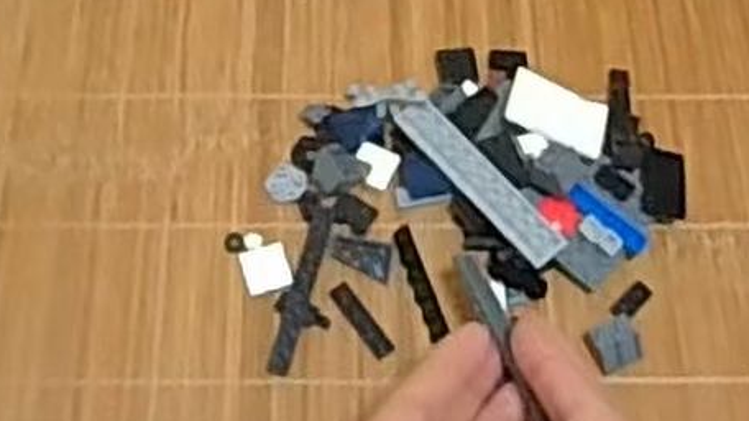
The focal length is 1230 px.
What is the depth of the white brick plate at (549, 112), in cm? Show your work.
Endpoints: (507, 91), (606, 137)
Actual size ≈ 4.3 cm
Size in pixels = √((606 − 507)² + (137 − 91)²) = 109 px
Distance = focal length × actual size / size in pixels = 1230 × 4.3 / 109 = 48.5 cm
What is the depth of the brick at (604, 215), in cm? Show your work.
Endpoints: (574, 185), (646, 250)
Actual size ≈ 3.7 cm
Size in pixels = √((646 − 574)² + (250 − 185)²) = 97 px
Distance = focal length × actual size / size in pixels = 1230 × 3.7 / 97 = 46.9 cm
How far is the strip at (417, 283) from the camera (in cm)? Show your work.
Endpoints: (397, 227), (442, 339)
Actual size ≈ 4.5 cm
Size in pixels = √((442 − 397)² + (339 − 227)²) = 121 px
Distance = focal length × actual size / size in pixels = 1230 × 4.5 / 121 = 45.7 cm
